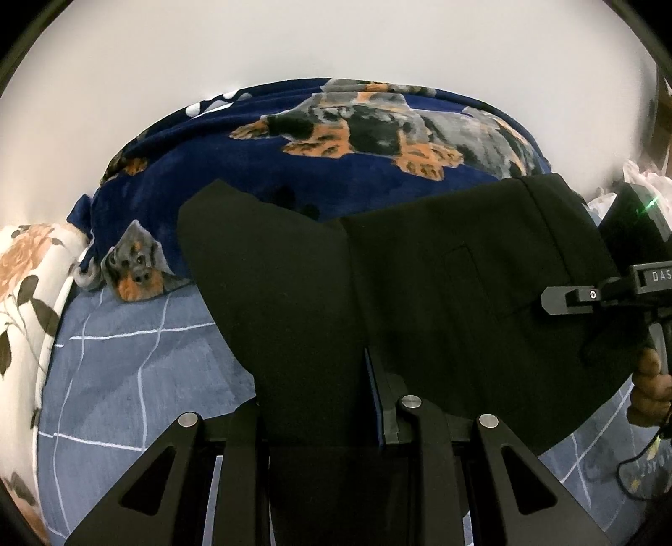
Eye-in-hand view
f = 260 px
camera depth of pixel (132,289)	21.3 centimetres.
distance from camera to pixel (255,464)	5.6 centimetres.
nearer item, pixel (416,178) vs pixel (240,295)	Pixel (240,295).
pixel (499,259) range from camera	16.3 centimetres.
